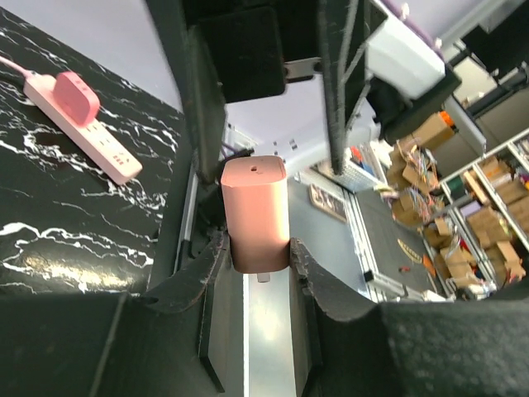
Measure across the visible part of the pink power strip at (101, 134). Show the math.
Real size: about 20.3 cm
Endpoints: (41, 75), (139, 171)
Size in the image = sqrt((139 - 41)^2 + (171 - 75)^2) = 137 px
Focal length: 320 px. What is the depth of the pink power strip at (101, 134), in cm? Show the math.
Distance from the camera = focal length * real size / size in the image = 320 * 20.3 / 137 = 47.4 cm
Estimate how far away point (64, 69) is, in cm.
56.1
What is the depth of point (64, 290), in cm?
37.5
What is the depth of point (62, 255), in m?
0.393
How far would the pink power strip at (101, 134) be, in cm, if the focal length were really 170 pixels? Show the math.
Distance from the camera = focal length * real size / size in the image = 170 * 20.3 / 137 = 25.2 cm
